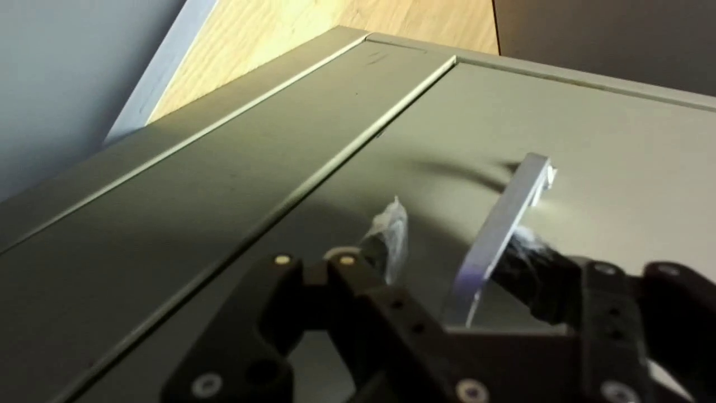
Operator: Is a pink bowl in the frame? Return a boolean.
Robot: False
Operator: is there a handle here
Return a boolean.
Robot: True
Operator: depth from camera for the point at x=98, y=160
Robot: 0.240 m
